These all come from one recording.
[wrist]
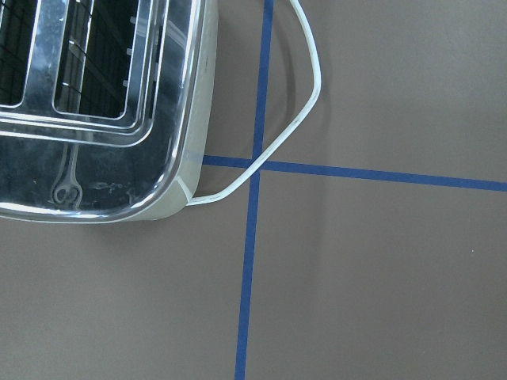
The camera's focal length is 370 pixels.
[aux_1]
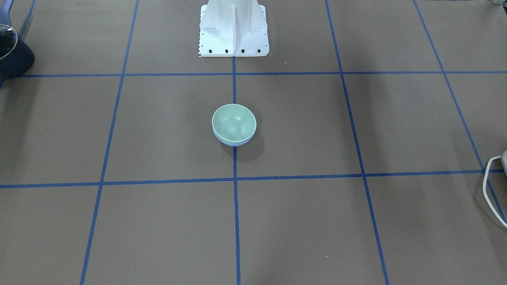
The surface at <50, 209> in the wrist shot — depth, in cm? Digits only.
19.0

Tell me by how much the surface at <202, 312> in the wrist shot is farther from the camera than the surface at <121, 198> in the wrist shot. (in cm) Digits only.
17.7

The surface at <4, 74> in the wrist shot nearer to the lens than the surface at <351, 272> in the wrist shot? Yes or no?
Yes.

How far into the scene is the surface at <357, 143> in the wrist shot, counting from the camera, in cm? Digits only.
39.3

